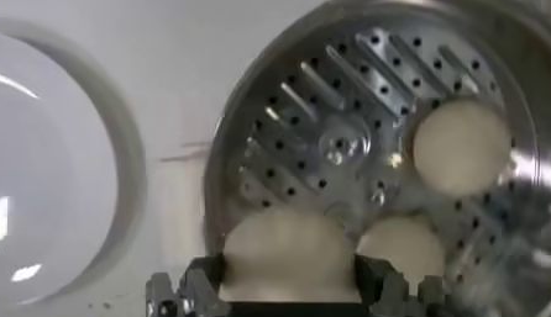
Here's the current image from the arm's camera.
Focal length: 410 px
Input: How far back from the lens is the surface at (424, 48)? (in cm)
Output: It's about 33.5 cm away.
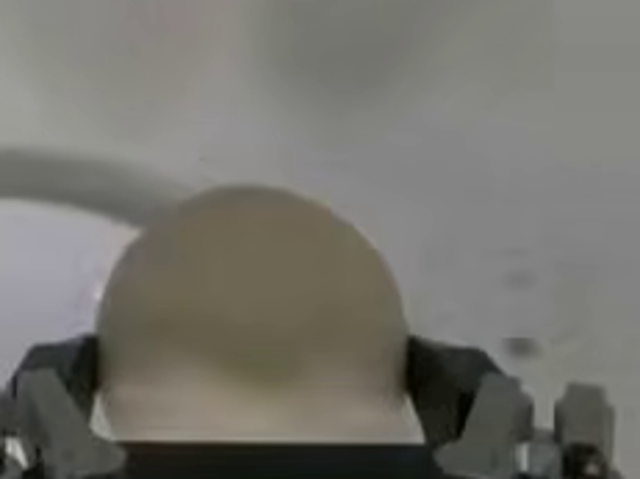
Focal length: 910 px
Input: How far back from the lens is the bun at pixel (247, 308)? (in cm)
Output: It's about 22.3 cm away.
